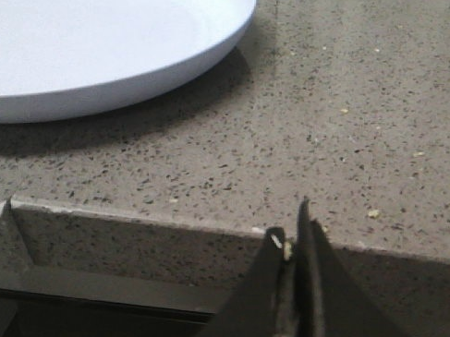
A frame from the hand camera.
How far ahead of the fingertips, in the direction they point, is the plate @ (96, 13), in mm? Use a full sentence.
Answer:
Projected onto the approach axis, the distance from the fingertips to the plate @ (96, 13) comes to 215 mm.
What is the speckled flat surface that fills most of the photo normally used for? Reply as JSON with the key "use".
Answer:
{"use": "putting things on"}
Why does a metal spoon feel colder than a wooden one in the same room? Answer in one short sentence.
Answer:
Metal conducts heat away from your hand faster than wood does.
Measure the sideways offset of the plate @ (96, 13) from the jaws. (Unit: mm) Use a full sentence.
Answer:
Seen from the wrist camera, the plate @ (96, 13) is offset from the fingertips by 131 mm to the left.
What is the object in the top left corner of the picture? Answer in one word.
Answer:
Plate
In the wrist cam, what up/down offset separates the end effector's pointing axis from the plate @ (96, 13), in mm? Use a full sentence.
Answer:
Viewed through the wrist-mounted camera, the plate @ (96, 13) is displaced vertically from the gripper's boresight by 40 mm up.
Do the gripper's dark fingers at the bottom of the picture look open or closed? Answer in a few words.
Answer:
They look closed.
